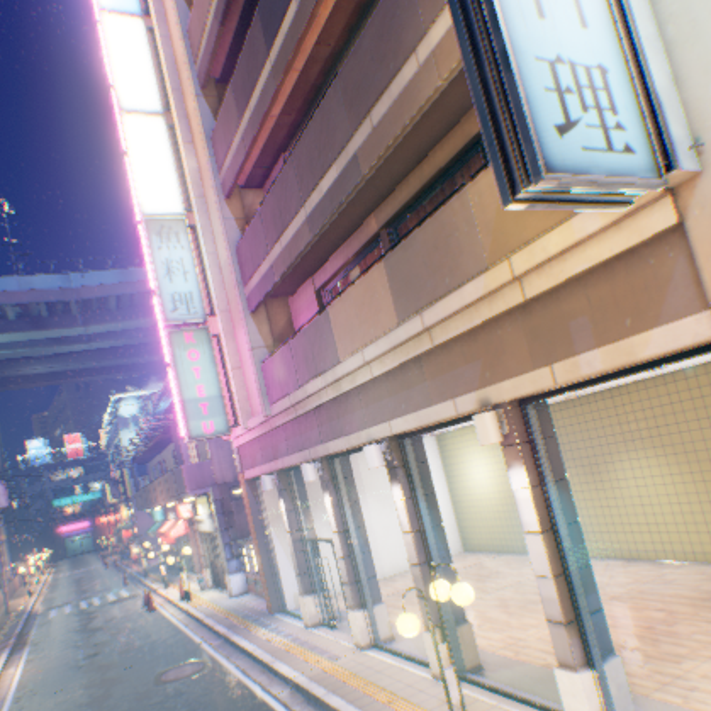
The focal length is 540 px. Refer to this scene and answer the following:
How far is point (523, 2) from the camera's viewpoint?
4.35 meters

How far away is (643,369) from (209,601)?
62.1ft

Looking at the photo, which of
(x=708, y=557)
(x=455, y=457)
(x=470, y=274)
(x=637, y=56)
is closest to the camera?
(x=637, y=56)

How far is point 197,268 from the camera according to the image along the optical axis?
17.0m

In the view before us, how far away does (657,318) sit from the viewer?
5399 mm

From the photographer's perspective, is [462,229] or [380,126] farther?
[380,126]

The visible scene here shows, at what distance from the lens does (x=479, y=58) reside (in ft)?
14.2

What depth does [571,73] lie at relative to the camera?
14.4 feet

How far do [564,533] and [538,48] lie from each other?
211 inches

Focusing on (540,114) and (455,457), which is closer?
(540,114)

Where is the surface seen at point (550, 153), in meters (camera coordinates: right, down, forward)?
(1.31, -1.34, 4.03)

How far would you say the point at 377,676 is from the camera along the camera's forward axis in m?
9.42

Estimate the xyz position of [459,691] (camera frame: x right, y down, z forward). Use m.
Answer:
(1.29, 4.22, 6.43)

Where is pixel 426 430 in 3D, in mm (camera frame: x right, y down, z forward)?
(1127, 1260, 8849)

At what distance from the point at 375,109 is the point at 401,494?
19.9 ft

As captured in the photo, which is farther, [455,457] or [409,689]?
[455,457]

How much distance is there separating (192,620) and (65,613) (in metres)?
12.7

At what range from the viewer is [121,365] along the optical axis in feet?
248

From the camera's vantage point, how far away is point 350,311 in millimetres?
9721

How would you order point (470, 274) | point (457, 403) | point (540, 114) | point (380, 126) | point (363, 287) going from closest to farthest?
point (540, 114) → point (470, 274) → point (457, 403) → point (380, 126) → point (363, 287)

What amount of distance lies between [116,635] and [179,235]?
46.9 feet

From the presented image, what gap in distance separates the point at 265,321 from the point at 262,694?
8.72m

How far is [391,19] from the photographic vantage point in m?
8.09
